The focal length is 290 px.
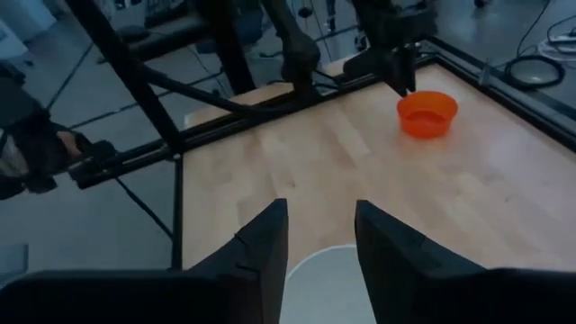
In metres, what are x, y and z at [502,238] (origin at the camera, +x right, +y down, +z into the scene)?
(0.316, 0.114, 0.432)

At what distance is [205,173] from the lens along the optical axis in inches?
27.32

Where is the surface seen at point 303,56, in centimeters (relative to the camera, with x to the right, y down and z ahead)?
(3.0, -25.0, 68.3)

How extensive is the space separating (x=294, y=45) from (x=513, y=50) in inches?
83.42

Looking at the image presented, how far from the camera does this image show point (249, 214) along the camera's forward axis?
1.888 ft

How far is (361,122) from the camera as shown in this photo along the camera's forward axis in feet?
2.268

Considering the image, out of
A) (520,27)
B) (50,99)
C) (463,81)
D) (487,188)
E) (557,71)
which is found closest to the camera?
(487,188)

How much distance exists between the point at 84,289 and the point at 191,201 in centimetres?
63.7

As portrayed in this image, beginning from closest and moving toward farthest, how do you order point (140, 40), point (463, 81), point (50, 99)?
point (463, 81) → point (140, 40) → point (50, 99)

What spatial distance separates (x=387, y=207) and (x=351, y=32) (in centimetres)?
258.1

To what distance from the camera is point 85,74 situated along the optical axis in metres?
3.682

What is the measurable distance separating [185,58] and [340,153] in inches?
115.85

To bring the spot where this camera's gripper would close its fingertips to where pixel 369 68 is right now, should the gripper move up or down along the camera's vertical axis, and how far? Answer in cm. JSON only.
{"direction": "up", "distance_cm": 17.6}

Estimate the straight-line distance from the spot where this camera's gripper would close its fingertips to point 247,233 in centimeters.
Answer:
3.8

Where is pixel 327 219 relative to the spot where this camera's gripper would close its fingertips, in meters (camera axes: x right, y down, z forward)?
(0.055, 0.083, 0.419)

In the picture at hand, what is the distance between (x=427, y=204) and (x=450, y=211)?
1.39 inches

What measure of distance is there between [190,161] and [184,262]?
283 mm

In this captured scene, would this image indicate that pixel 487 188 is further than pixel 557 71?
No

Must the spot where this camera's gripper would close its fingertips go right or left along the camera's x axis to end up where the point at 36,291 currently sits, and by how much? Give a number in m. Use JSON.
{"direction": "left", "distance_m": 0.043}

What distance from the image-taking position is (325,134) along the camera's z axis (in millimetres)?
692

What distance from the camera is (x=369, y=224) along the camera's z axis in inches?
3.33

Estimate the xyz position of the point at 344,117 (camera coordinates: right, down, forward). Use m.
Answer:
(0.131, -0.112, 0.719)

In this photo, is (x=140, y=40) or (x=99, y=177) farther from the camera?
(x=140, y=40)

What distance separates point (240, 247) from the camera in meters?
0.069

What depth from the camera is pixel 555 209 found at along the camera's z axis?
445 millimetres

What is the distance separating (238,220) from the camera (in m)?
0.571

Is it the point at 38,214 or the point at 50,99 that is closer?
the point at 38,214
